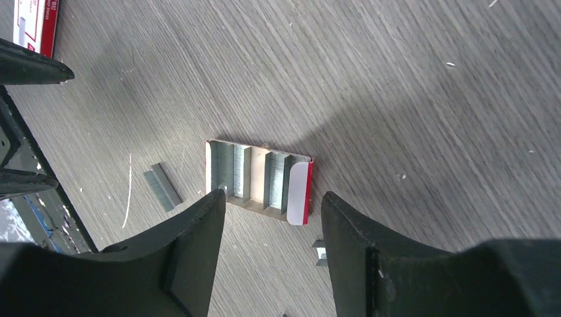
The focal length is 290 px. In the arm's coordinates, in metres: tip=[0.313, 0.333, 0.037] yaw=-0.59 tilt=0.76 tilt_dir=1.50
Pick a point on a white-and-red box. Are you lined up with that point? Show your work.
White-and-red box: pixel (34, 28)
Spot straight below the gripper: (284, 187)
Error right in the picture ≈ -0.217 m
Error up in the picture ≈ 0.105 m
Picture right, in the arm's axes = (cos(yaw), sin(yaw)) = (cos(-0.59), sin(-0.59)) = (0.831, -0.556)
Picture up, in the arm's axes = (-sin(yaw), cos(yaw)) = (0.556, 0.831)
Move = error right × picture right + error up × picture up = -0.217 × (0.831, -0.556) + 0.105 × (0.556, 0.831) = (-0.122, 0.208) m
Target = tip + move = (0.313, 0.333) + (-0.122, 0.208) = (0.191, 0.541) m
Length of the move = √((-0.122)² + 0.208²) = 0.241 m
Lined up (within 0.02 m)? 0.241 ≥ 0.02, so no
